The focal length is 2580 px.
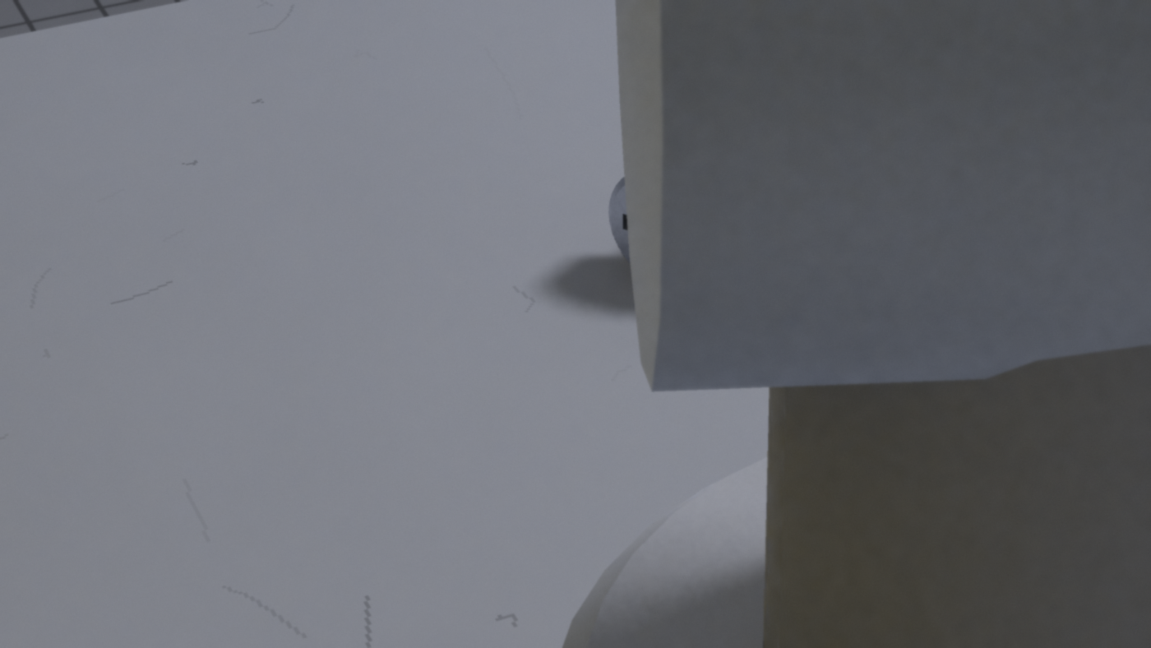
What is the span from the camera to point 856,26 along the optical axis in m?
0.199

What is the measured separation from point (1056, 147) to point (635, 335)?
0.723 ft

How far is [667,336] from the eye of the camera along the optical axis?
22.1 centimetres

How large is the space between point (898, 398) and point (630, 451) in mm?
154

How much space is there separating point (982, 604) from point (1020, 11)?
2.82 inches

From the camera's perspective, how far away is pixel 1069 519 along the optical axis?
0.240m

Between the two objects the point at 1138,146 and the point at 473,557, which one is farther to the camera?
the point at 473,557

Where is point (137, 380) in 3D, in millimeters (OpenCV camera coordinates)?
(-70, 9, 414)

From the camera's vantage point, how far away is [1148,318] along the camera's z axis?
0.222 metres

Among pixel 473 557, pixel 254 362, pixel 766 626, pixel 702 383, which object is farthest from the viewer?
pixel 254 362

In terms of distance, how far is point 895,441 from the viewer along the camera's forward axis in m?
0.246

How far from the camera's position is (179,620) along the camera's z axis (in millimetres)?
363

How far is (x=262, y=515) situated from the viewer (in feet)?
1.258

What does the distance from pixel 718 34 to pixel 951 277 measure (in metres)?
0.031

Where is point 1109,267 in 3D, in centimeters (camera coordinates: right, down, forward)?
(4.4, -0.5, 21.4)

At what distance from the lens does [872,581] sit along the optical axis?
25.6cm

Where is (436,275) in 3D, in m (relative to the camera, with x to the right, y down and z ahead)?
(-0.024, -0.008, 0.439)

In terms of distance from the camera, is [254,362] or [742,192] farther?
[254,362]

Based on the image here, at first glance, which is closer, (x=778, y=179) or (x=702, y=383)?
(x=778, y=179)

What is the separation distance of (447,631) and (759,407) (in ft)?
0.233

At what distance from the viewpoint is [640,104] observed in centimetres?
23.5

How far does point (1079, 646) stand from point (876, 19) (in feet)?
0.254

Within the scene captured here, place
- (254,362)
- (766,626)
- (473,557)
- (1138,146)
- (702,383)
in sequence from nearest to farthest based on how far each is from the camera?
(1138,146) → (702,383) → (766,626) → (473,557) → (254,362)
